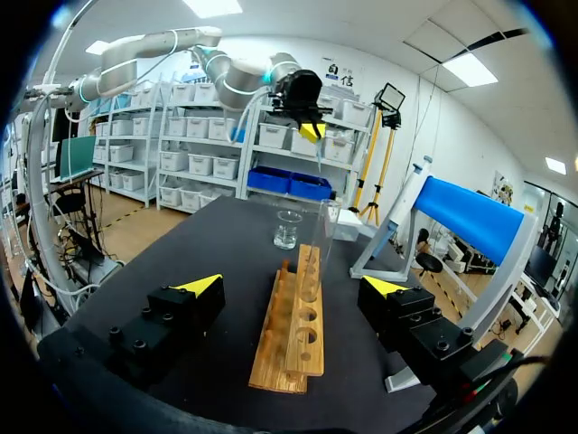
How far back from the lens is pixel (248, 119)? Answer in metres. About 1.718m.
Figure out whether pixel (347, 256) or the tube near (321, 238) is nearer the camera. The tube near (321, 238).
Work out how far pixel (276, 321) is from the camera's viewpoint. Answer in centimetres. About 25.2cm.
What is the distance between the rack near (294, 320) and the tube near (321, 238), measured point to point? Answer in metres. About 0.094m.
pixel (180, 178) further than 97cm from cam Yes.
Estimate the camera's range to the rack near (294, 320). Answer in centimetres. About 18.0cm.
